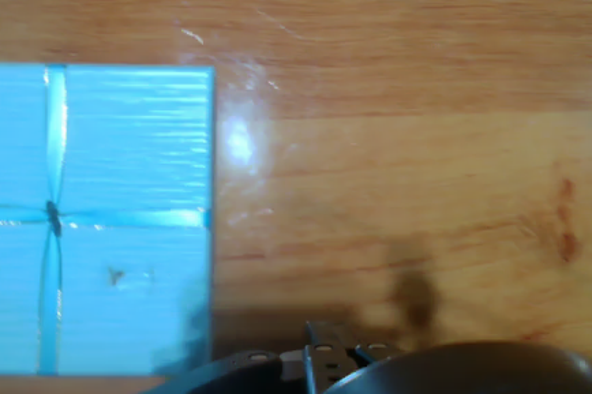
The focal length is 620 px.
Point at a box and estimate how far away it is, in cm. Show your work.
Location: (52, 207)
Endpoints: (48, 374), (53, 64)
Apparent span = sqrt((53 - 48)**2 + (374 - 64)**2) = 310 px
Real span ~ 14.6 cm
Depth = focal length * real span / apparent span = 620 * 14.6 / 310 = 29.2 cm
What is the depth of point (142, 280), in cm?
29.2
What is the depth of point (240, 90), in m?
0.373
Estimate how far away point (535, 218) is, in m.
0.374
